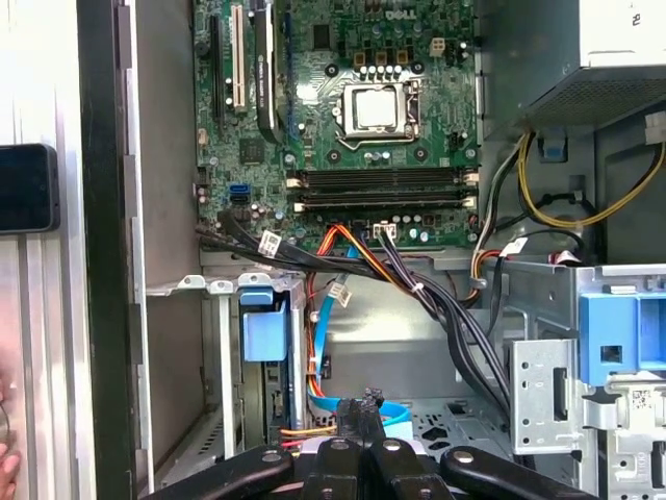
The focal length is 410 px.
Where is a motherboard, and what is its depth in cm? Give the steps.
Position in the image: (336, 104)
Endpoints: (197, 124), (476, 124)
Size in pixels = 476 − 197 = 279 px
Actual size ≈ 24.4 cm
Depth = focal length × actual size ÷ size in pixels = 410 × 24.4 ÷ 279 = 35.9 cm
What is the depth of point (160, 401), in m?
0.269
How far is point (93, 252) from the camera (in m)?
0.204
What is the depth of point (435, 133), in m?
0.358
